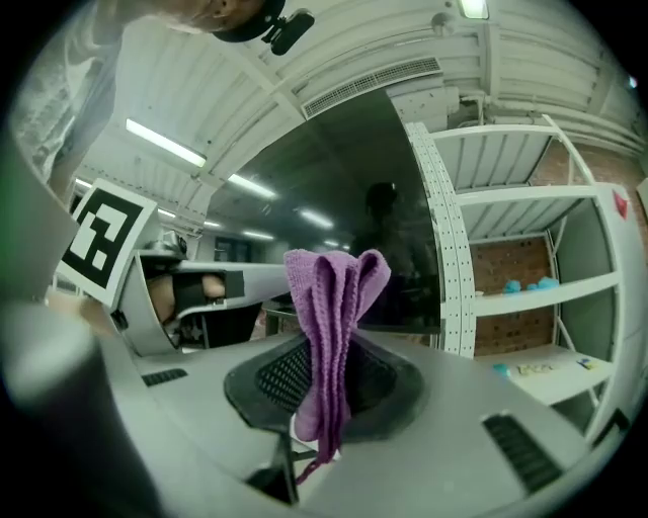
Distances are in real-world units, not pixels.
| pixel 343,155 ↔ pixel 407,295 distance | 36.1cm. |
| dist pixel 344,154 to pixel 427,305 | 38.8cm. |
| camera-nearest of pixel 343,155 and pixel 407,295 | Pixel 407,295. |
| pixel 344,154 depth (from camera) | 35.0cm. |
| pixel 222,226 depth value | 64.5cm. |
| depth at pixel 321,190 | 36.7cm. |
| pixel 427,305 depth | 21.9cm. |
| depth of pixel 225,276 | 9.6cm. |
